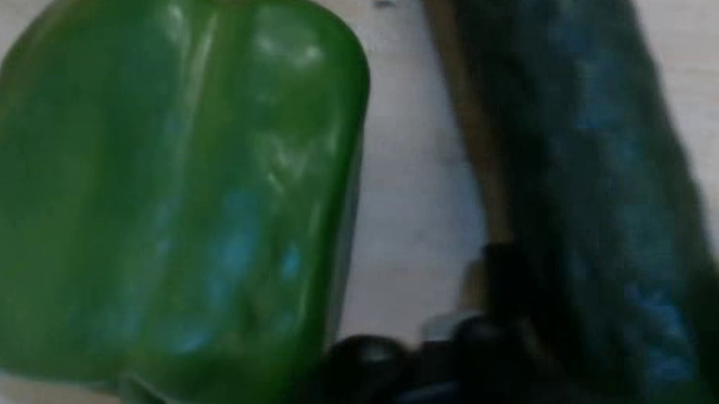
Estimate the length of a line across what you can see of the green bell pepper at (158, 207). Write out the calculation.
Physical size ~ 6.8 cm
Edges: (98, 388), (227, 2)
Apparent size = sqrt((227 - 98)**2 + (388 - 2)**2) = 407 px
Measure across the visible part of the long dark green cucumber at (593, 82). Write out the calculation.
Physical size ~ 3.2 cm
Edges: (488, 111), (655, 66)
Apparent size = sqrt((655 - 488)**2 + (111 - 66)**2) = 173 px
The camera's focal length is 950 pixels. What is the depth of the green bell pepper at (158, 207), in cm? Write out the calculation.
Distance from the camera = focal length * physical size / apparent size = 950 * 6.8 / 407 = 15.9 cm
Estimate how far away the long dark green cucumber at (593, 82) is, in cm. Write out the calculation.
Distance from the camera = focal length * physical size / apparent size = 950 * 3.2 / 173 = 17.6 cm
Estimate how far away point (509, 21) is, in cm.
17.9
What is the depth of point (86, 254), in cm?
15.5
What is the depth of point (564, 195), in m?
0.169
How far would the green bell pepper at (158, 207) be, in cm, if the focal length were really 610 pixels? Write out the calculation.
Distance from the camera = focal length * physical size / apparent size = 610 * 6.8 / 407 = 10.2 cm
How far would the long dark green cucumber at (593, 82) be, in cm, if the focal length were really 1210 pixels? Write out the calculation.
Distance from the camera = focal length * physical size / apparent size = 1210 * 3.2 / 173 = 22.4 cm
